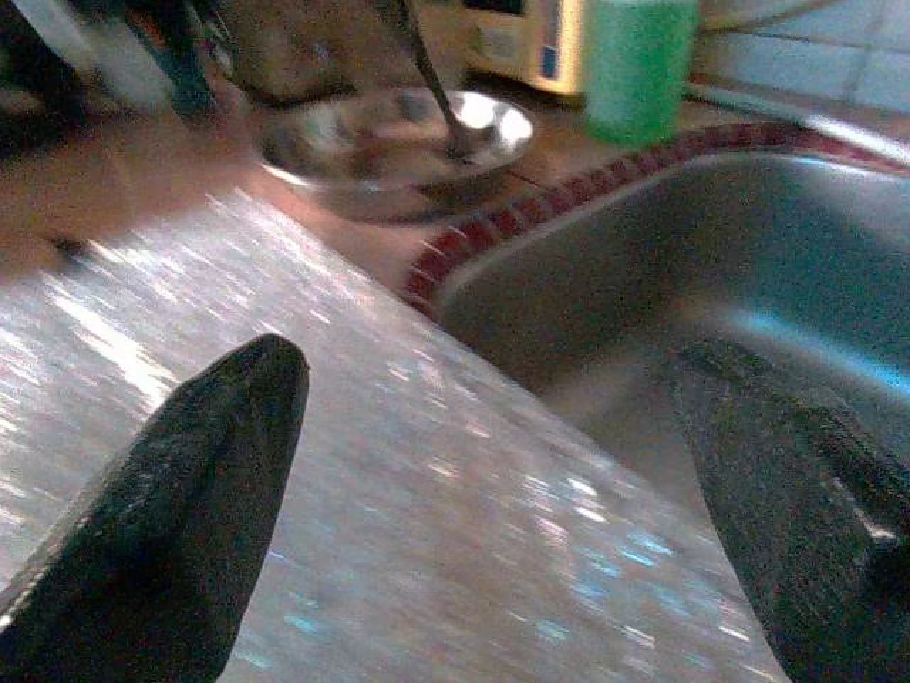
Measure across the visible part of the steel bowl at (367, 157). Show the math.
Real size: about 15.0 cm
Opposite edges: (264, 169), (531, 139)
Size in pixels = sqrt((531 - 264)^2 + (169 - 139)^2) = 269 px
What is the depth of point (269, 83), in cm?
45.2
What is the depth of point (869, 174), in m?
0.35
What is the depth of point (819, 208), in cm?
37.3
